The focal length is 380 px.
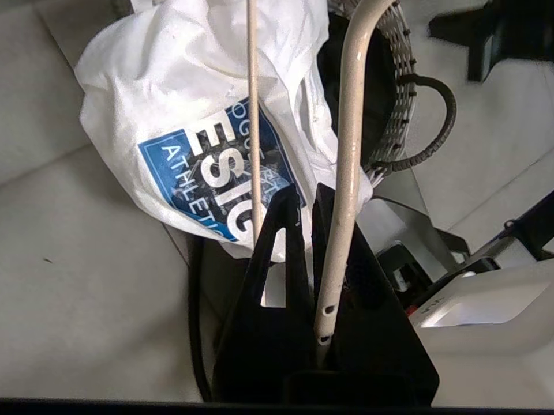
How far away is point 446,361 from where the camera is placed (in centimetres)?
30.1

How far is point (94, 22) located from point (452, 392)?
764 millimetres

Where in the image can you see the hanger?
(347, 144)

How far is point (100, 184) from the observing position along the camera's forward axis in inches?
27.36

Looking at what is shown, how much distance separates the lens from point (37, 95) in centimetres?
63.8

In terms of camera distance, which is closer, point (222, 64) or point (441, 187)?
point (222, 64)

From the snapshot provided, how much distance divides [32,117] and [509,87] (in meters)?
1.208

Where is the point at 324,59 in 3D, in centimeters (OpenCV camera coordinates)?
(6.0, -19.0, 48.5)

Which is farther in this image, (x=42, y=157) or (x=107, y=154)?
(x=42, y=157)

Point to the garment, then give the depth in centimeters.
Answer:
(179,75), 35.3 centimeters

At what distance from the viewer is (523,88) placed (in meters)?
1.136

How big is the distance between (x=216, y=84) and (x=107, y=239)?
0.465m

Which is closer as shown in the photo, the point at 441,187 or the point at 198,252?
the point at 198,252

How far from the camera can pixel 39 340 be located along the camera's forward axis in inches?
26.59

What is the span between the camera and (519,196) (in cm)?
118.3

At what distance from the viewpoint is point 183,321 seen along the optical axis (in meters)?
0.791

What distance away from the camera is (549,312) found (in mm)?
271

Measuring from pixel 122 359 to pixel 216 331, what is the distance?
0.638 ft

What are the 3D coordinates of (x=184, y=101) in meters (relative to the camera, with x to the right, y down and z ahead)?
(-0.087, -0.100, 0.353)
